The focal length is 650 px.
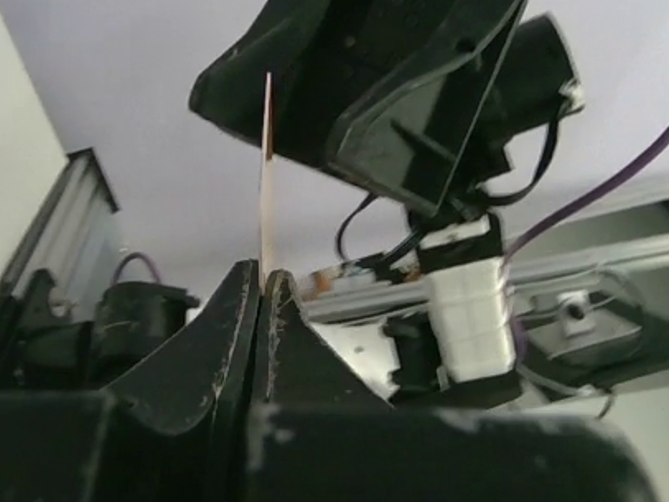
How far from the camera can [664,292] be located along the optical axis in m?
3.05

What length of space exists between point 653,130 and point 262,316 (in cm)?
87.3

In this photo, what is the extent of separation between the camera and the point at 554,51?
1.061ft

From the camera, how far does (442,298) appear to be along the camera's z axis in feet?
1.60

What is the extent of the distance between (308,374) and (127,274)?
0.80 m

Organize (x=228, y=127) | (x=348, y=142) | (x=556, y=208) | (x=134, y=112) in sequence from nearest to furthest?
(x=348, y=142) → (x=228, y=127) → (x=134, y=112) → (x=556, y=208)

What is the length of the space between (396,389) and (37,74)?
510mm

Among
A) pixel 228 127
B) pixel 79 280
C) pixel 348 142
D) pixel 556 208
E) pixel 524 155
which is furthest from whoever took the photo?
pixel 556 208

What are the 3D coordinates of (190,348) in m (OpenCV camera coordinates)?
(-0.021, 0.014, 0.094)

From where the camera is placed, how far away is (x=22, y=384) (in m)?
0.52

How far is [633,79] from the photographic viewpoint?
80.1 cm

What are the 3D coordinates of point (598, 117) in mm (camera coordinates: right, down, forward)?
(331, -169, 828)

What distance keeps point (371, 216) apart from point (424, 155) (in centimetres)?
63.1

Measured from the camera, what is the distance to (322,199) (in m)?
0.86

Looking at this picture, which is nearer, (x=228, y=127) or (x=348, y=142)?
(x=348, y=142)

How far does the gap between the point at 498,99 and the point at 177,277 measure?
0.66 meters

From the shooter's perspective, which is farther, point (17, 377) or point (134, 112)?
point (134, 112)

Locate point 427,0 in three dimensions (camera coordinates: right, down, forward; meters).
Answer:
(0.039, -0.106, 0.270)

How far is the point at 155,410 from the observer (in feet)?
0.23

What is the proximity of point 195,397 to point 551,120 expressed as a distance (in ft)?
1.03

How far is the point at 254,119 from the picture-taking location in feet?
0.81

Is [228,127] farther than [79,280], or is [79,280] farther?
[79,280]

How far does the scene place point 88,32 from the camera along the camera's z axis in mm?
667
